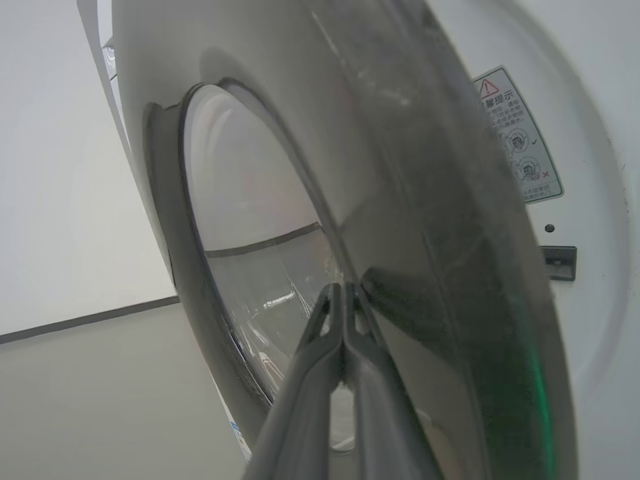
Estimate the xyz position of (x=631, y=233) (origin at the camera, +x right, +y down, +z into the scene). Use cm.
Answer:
(14.2, -0.3, 14.1)

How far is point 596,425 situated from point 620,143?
0.520ft

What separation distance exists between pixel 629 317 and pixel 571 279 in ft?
0.10

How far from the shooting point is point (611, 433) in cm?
17.0

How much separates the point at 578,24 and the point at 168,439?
0.94m

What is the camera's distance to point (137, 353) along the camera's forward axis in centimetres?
115.1

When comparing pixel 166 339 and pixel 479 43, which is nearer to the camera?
pixel 479 43

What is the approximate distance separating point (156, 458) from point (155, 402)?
21.0 centimetres

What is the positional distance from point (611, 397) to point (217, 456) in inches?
28.71

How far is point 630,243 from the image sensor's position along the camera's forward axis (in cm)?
14.3

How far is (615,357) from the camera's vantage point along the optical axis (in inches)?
6.44

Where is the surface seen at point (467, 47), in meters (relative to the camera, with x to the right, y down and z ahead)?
(0.076, -0.100, 0.165)

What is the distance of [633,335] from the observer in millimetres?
152

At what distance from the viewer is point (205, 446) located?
2.340ft

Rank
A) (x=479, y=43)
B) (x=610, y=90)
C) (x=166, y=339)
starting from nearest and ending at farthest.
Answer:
1. (x=610, y=90)
2. (x=479, y=43)
3. (x=166, y=339)

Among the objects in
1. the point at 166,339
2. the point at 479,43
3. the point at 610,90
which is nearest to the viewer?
the point at 610,90

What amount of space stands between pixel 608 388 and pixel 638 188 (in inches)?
4.44

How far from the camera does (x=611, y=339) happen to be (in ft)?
0.54

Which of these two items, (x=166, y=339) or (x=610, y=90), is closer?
(x=610, y=90)

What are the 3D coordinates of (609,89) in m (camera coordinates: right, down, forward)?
(0.120, -0.063, 0.128)

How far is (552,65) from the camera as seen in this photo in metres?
0.14

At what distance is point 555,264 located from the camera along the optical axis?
0.574 feet
